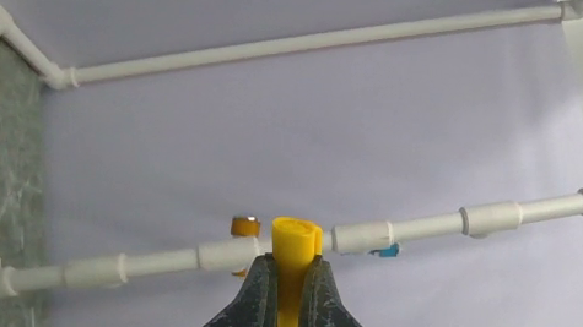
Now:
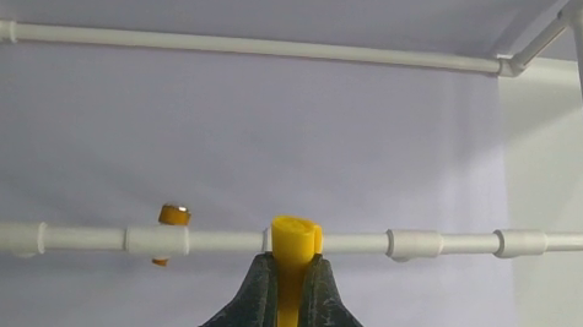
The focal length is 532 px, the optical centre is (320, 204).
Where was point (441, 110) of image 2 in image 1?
[503, 71]
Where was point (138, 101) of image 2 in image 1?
[196, 120]
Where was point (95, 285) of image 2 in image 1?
[185, 304]
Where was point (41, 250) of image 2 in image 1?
[124, 279]
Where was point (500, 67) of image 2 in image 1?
[562, 12]
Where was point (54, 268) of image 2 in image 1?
[146, 293]
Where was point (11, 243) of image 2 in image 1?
[97, 277]
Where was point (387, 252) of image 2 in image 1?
[463, 231]
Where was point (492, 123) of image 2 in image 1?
[563, 73]
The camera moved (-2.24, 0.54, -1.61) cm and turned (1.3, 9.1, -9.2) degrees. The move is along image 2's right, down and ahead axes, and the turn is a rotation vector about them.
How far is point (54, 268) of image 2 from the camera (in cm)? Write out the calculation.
Match in image 1: (146, 293)
Lens distortion: small
With the camera's turn undone = (146, 293) rotated by (-1.3, -9.1, 9.2) degrees = (32, 274)
Shift in x = 32 - 54 = -22 px
Pixels from centre = 32 - 320 = -288 px
Depth = (focal length * move right - pixels from centre * move ahead) / shift = (532 * (-2.24) - (-288) * (-1.61)) / (-22) = (-1191.68 - 463.68) / (-22) = -1655.36 / (-22) = 75.2 cm
